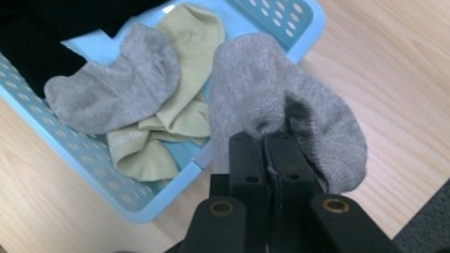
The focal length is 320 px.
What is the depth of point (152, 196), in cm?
28.5
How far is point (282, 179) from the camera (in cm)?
7.8
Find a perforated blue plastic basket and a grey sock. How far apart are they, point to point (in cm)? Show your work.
Perforated blue plastic basket: pixel (257, 2), depth: about 28.3 cm
Grey sock: pixel (108, 97), depth: about 30.8 cm
Difference across the image: about 16.4 cm
Depth difference = 30.8 - 28.3 = 2.5 cm
Distance = sqrt(difference across the image^2 + depth difference^2) = sqrt(16.4^2 + 2.5^2) = 16.6 cm
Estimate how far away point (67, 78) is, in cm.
29.3
